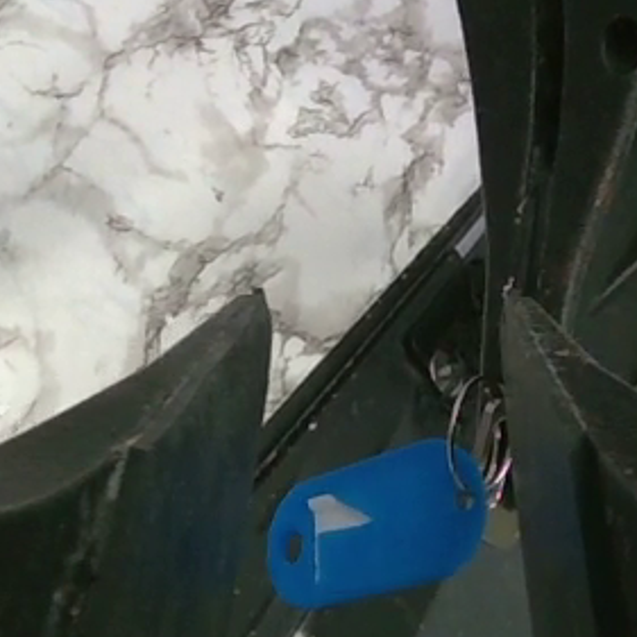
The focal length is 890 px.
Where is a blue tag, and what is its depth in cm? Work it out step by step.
Location: (384, 524)
Opposite edges: (360, 462), (392, 589)
Span in the image = √((392 − 360)² + (589 − 462)²) = 131 px
Actual span ≈ 2.0 cm
Depth = focal length × actual span ÷ span in the image = 890 × 2.0 ÷ 131 = 13.6 cm
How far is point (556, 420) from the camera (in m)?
0.096
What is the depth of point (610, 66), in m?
0.148
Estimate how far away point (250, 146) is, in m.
0.519
